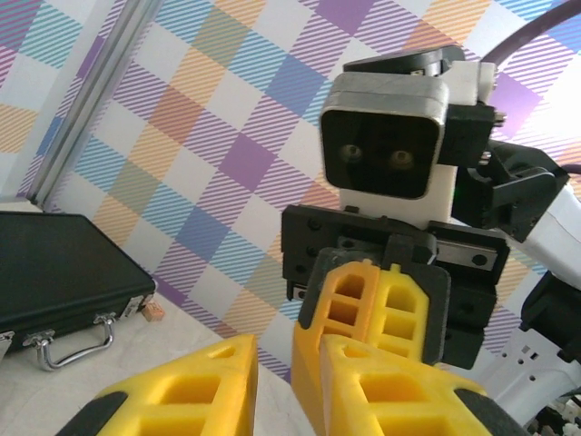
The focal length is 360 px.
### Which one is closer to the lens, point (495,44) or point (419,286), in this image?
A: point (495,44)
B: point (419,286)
B

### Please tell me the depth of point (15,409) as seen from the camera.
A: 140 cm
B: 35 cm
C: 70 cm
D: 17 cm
B

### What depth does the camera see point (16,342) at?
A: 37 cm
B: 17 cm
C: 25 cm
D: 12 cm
A

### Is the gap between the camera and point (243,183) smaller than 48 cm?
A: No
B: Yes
A

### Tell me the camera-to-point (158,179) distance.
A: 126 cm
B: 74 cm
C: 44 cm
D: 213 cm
B

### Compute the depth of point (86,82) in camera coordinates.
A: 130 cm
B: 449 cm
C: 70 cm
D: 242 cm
C

